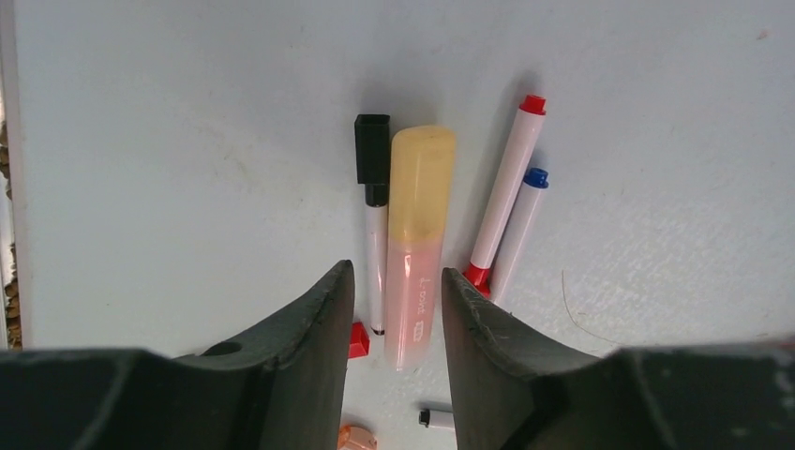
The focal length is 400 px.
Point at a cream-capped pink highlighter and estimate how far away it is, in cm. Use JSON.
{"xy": [423, 144], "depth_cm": 13.4}
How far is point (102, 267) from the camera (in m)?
0.19
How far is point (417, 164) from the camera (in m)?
0.14
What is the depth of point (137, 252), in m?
0.18
